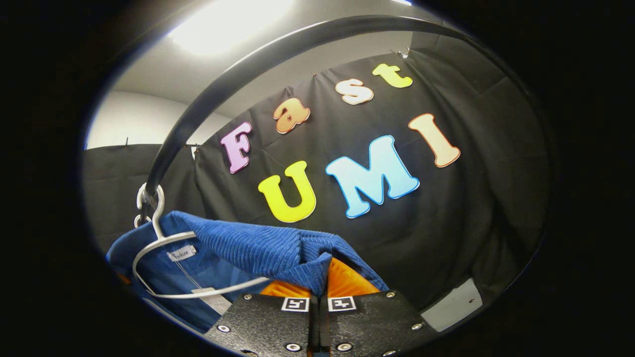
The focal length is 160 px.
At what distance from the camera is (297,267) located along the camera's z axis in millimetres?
95

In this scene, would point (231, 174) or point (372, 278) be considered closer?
point (372, 278)

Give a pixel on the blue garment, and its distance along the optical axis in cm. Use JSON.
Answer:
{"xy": [248, 248], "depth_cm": 10.5}

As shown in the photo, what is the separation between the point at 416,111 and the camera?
0.630 meters

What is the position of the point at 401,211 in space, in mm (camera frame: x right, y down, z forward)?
(358, 145, 618)

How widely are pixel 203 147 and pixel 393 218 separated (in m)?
1.260

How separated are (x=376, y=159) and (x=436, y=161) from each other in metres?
0.307

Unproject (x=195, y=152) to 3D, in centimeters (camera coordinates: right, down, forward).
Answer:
(-87.6, -23.5, 86.2)

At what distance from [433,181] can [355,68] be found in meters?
0.863

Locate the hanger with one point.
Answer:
[159,241]

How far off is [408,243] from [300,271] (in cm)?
69.3

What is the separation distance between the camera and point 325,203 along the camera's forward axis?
70.5cm

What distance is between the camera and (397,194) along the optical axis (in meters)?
0.630

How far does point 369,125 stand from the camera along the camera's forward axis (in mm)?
689

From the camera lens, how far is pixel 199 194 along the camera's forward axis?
0.846 metres

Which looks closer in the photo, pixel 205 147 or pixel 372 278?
pixel 372 278

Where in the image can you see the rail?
(223,84)

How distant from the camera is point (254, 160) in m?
0.828

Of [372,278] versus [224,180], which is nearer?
[372,278]

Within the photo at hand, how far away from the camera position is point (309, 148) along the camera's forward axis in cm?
75.4
